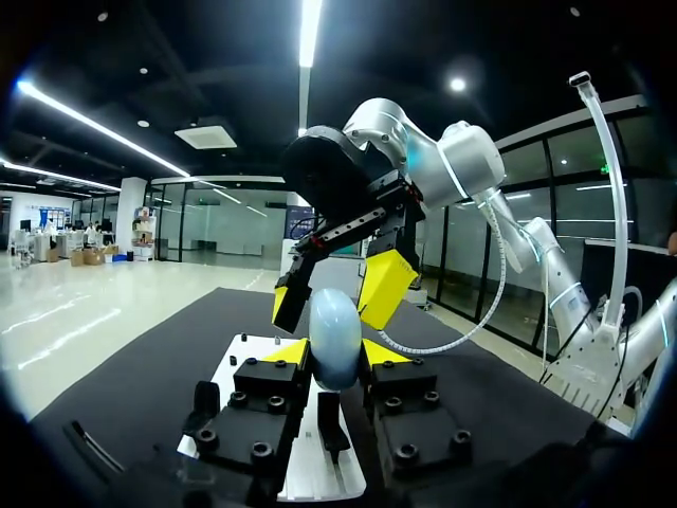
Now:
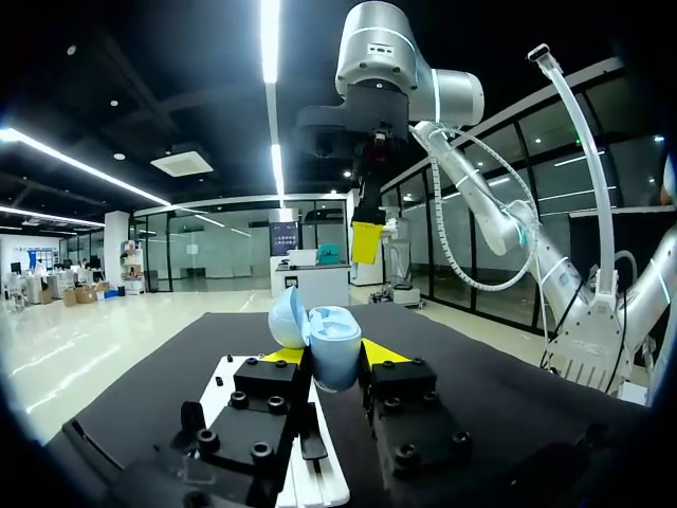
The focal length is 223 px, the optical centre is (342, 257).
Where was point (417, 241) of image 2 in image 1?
[431, 243]
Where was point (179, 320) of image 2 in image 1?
[185, 290]
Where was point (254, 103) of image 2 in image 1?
[286, 86]
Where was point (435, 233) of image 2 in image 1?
[450, 238]
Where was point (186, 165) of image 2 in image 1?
[210, 139]
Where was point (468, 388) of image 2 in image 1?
[475, 394]
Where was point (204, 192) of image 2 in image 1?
[225, 167]
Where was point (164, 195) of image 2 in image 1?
[184, 166]
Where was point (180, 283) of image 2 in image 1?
[189, 254]
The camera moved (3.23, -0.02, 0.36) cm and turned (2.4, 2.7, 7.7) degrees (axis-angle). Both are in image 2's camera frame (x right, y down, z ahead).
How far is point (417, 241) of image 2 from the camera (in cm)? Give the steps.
Match in image 1: (431, 243)
Lens distortion: small
Without the rotation = (431, 243) rotated by (-2.4, -2.7, -7.7) degrees = (417, 242)
Disparity in y = 242 - 241 = 1 px, too small to triangulate
Depth by eye ≈ 386.1 cm
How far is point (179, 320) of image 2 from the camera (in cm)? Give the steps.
Match in image 1: (185, 290)
Lens distortion: too large to triangulate
Depth by eye ≈ 232.8 cm
